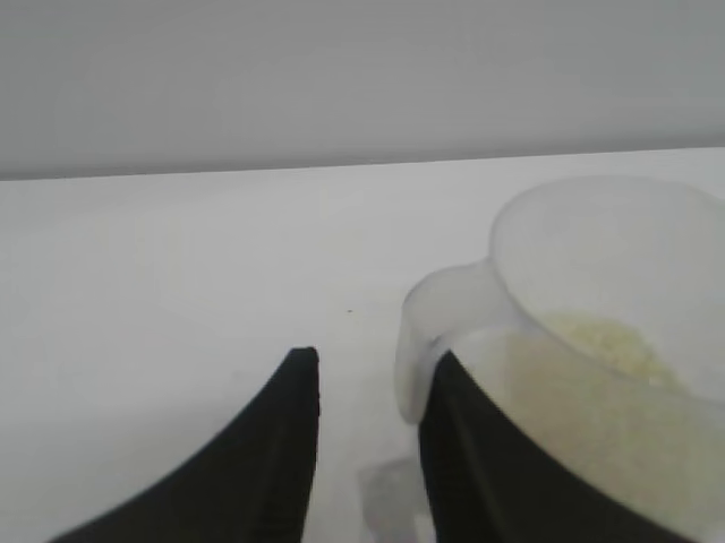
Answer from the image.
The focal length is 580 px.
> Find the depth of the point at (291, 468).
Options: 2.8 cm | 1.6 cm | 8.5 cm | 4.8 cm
8.5 cm
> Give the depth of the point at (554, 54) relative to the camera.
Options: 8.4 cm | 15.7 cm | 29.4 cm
29.4 cm
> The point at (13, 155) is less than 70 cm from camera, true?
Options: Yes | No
Yes
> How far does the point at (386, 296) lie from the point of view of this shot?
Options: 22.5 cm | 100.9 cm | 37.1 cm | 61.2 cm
22.5 cm
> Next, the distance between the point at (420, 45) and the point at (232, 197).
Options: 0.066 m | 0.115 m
0.115 m
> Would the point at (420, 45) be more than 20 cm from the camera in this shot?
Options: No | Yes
Yes
